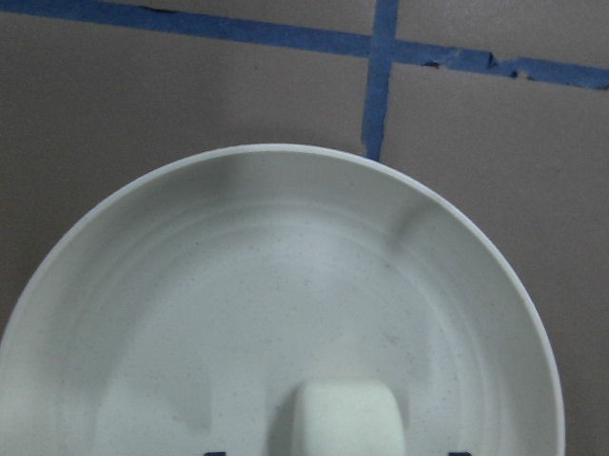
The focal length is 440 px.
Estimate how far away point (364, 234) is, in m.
0.18
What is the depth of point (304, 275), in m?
0.19
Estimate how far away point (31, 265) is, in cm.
18.8
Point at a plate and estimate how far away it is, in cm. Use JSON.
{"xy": [285, 266], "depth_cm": 18.7}
